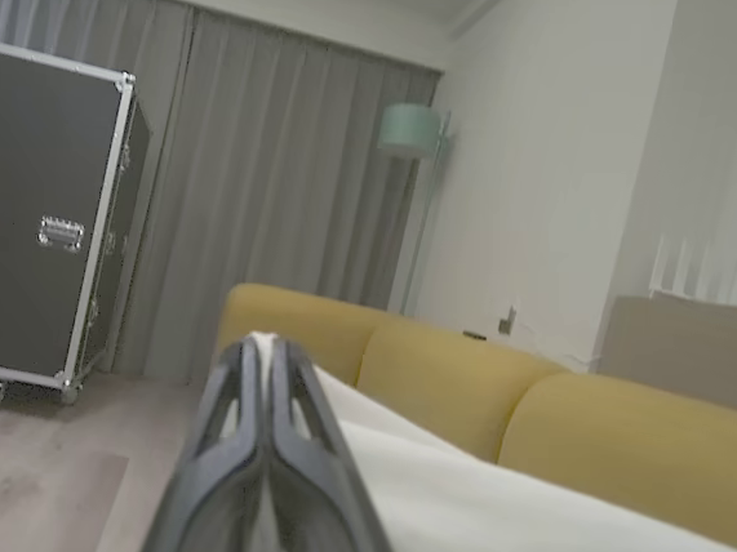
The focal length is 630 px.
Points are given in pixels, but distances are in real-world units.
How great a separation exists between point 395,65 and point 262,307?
5.841 feet

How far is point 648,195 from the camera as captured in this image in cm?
184.9

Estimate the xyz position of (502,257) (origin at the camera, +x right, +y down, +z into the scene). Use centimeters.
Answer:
(48.5, -6.7, 247.5)

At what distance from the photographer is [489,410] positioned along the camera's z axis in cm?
161.2

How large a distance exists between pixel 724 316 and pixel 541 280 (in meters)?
0.735

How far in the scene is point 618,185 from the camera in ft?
6.250

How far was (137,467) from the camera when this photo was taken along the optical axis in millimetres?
1945

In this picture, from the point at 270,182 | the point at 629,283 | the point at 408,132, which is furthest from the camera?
the point at 270,182

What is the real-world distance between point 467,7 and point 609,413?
8.881 feet

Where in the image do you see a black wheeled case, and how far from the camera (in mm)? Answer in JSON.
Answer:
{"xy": [0, 217], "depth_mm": 2062}

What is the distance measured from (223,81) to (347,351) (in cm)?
170.1

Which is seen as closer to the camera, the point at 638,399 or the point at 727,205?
the point at 638,399

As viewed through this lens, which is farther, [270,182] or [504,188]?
[270,182]

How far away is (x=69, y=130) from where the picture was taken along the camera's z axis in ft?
6.960

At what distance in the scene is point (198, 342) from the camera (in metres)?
3.310

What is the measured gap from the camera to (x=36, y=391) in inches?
96.23

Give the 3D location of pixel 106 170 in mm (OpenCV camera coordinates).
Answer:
(-938, -382, 2162)

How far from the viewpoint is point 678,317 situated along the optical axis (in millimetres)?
1586
